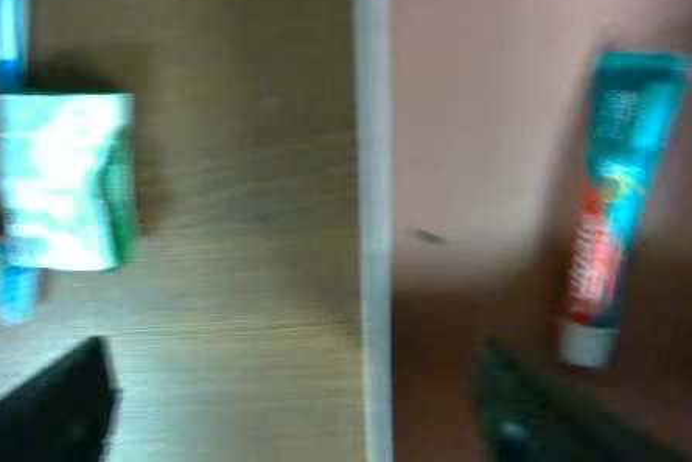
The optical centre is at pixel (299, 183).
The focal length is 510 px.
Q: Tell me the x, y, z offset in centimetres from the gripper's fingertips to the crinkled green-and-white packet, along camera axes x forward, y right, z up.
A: [13.3, -10.5, 5.2]
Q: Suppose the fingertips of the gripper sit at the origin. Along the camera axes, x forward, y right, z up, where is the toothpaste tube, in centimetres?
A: [11.9, 14.8, 7.8]
